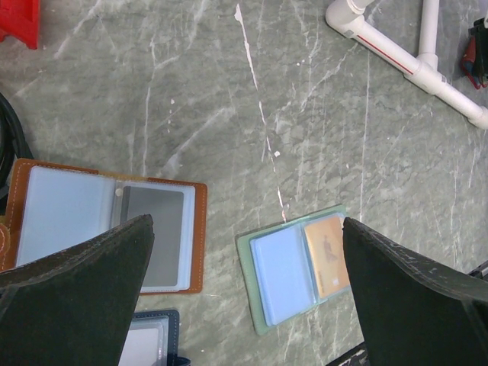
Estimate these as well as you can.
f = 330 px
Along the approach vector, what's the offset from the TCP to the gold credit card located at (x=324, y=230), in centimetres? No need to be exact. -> Something like 13 centimetres.
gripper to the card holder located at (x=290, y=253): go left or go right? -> Hmm, right.
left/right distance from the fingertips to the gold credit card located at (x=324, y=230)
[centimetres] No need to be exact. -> My estimate is 8 centimetres to the right.
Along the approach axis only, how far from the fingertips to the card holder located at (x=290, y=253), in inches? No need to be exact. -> Something like 4 inches.
